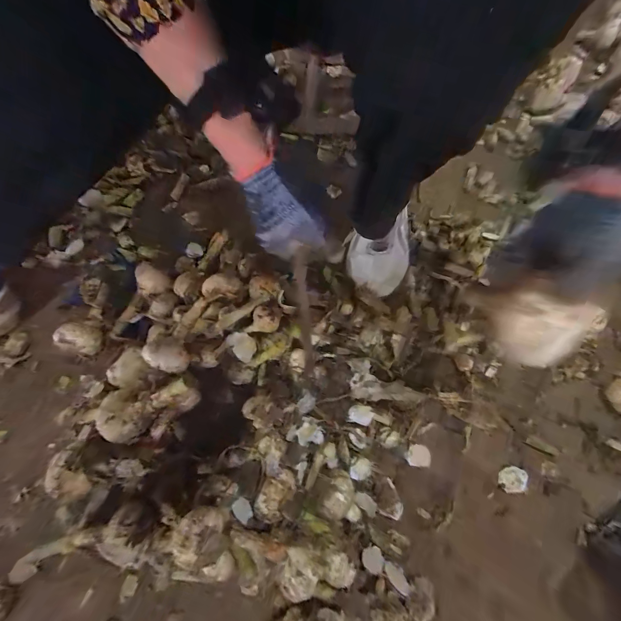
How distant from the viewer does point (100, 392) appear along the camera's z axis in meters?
0.440

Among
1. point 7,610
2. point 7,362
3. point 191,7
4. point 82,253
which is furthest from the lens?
point 82,253

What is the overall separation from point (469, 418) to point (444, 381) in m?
0.061

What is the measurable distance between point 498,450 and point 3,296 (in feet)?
2.444

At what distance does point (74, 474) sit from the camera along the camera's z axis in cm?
35.5

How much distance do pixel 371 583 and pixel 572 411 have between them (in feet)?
1.225

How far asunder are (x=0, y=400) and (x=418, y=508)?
0.599 metres

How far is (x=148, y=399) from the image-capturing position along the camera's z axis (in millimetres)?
359

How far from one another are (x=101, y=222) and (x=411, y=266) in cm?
53.3

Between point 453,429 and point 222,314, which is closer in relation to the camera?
point 222,314

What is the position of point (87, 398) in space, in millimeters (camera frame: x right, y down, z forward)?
(-324, 128, 437)

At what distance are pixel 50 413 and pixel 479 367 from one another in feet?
2.082

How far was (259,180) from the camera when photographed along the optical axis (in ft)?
0.896

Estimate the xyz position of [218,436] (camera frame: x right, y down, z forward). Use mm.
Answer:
(-156, 215, 513)

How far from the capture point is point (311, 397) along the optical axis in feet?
1.423

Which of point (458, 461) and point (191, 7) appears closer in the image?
point (191, 7)

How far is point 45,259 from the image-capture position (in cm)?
48.6

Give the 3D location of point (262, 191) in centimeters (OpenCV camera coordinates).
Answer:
(-4.4, -10.9, 27.6)

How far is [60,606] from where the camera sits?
0.365 meters

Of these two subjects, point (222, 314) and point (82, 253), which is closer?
point (222, 314)

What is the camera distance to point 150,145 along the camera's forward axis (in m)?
0.545

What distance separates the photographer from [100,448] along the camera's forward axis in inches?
14.58

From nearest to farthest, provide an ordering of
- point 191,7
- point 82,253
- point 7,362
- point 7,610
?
point 191,7 < point 7,610 < point 7,362 < point 82,253
